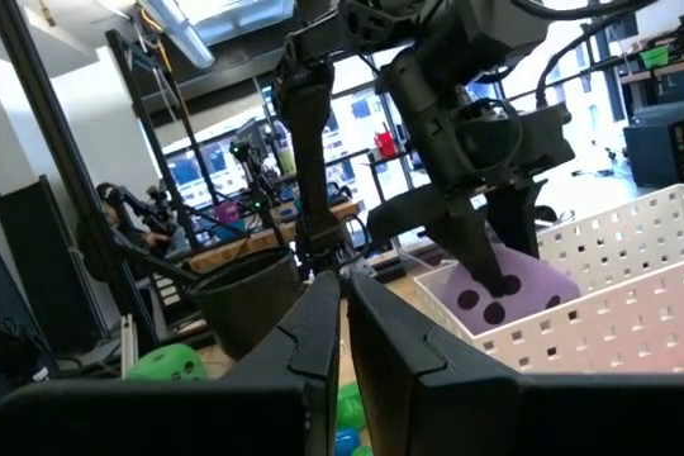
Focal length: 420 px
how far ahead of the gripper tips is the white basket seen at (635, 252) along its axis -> 0.284 m
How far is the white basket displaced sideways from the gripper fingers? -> Right: 0.316 m
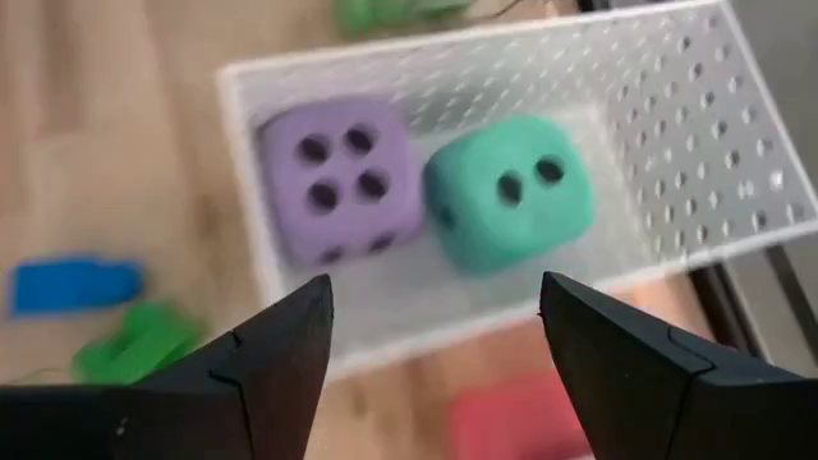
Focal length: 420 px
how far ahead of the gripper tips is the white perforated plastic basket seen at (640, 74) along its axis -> 0.226 m
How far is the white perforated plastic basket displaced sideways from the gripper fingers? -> Right: 0.158 m
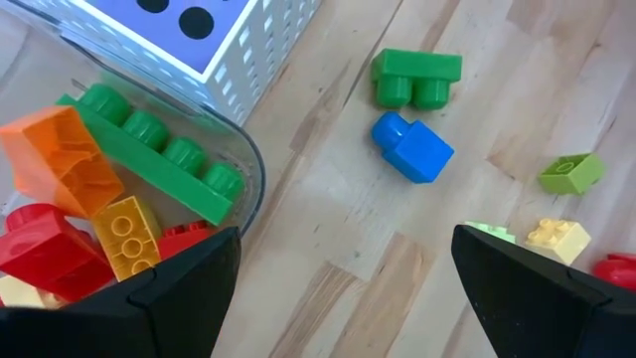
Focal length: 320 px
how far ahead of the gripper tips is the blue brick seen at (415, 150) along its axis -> 0.137 m
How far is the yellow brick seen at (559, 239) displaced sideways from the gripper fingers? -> Right: 0.182 m
